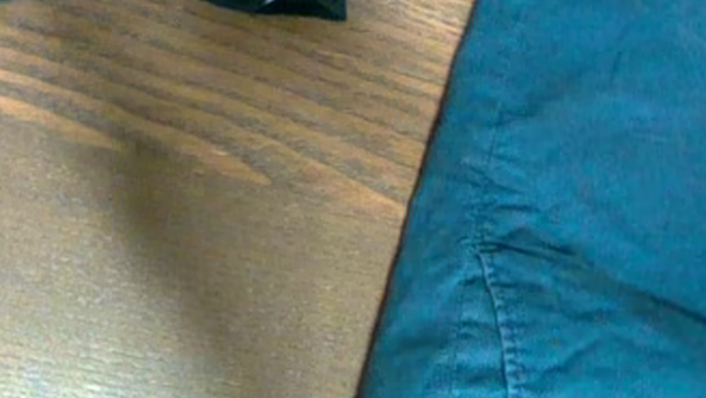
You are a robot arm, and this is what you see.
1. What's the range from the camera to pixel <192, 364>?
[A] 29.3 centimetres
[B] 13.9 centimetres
[A] 29.3 centimetres
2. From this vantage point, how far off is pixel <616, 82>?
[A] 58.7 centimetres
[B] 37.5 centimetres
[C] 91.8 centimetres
[B] 37.5 centimetres
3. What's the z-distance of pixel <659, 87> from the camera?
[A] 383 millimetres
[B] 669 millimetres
[A] 383 millimetres
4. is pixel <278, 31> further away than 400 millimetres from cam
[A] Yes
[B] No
[B] No
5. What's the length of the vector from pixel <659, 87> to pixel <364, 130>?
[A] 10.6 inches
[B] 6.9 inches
[B] 6.9 inches
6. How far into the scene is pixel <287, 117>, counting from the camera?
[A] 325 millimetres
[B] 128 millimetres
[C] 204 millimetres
[A] 325 millimetres
